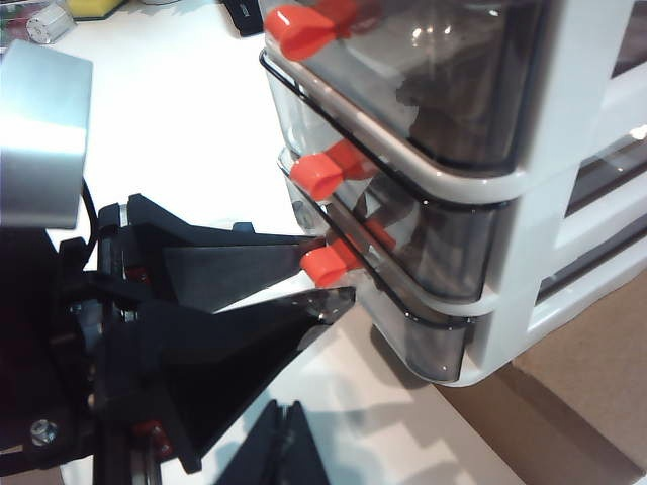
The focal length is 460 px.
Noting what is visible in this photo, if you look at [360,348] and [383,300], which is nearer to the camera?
[383,300]

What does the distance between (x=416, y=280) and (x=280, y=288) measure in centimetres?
20.5

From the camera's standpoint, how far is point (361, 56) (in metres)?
0.12

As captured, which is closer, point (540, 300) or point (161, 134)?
point (540, 300)

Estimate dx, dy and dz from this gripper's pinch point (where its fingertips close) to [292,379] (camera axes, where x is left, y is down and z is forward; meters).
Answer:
(0.014, 0.051, 0.197)

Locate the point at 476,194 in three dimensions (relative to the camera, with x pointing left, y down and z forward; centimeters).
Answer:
(-3.5, -1.1, 10.9)

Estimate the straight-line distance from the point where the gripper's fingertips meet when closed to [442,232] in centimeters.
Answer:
6.4

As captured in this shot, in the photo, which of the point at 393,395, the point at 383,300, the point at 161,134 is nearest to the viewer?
the point at 383,300

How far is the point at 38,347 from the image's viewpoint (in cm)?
12.7

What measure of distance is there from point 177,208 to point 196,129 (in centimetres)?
13.1

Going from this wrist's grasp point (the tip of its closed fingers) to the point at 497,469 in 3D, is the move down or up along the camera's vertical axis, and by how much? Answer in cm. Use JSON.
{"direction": "down", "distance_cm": 8.3}

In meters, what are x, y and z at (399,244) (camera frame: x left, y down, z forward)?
(-0.023, 0.001, 0.149)

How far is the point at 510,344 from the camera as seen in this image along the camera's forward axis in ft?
0.57

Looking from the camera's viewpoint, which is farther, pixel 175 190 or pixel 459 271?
pixel 175 190

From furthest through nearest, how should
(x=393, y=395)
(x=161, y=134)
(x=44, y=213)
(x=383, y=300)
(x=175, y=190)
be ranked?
(x=161, y=134), (x=175, y=190), (x=393, y=395), (x=383, y=300), (x=44, y=213)

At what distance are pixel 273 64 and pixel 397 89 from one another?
74 mm

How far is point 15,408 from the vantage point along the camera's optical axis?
0.12 m

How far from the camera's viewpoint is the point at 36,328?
129 millimetres

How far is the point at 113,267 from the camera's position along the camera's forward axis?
0.558 feet

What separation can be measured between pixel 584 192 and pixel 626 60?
50 millimetres

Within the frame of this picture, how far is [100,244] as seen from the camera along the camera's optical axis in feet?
0.57

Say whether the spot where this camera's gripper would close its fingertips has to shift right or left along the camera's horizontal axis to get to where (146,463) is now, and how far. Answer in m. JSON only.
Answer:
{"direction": "left", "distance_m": 0.044}

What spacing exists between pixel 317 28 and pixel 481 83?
50mm

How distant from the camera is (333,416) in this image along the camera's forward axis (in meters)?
0.27

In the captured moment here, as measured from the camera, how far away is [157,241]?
18.1 centimetres

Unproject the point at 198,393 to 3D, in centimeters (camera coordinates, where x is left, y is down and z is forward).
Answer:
(4.1, 4.8, 14.6)

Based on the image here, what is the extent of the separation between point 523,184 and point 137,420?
0.12m
